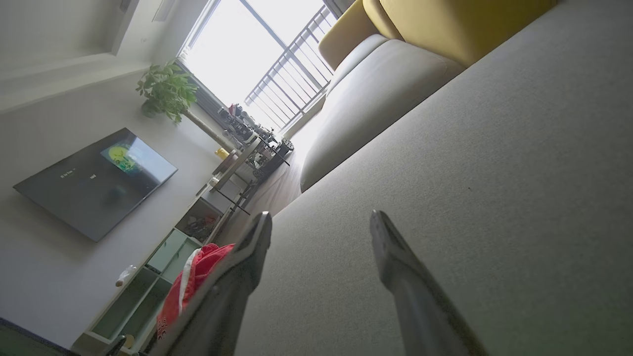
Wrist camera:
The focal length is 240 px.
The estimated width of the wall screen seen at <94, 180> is 78 centimetres.
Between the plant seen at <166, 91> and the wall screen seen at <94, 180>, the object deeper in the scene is the plant.
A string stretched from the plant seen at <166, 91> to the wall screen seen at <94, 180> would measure 153 centimetres.
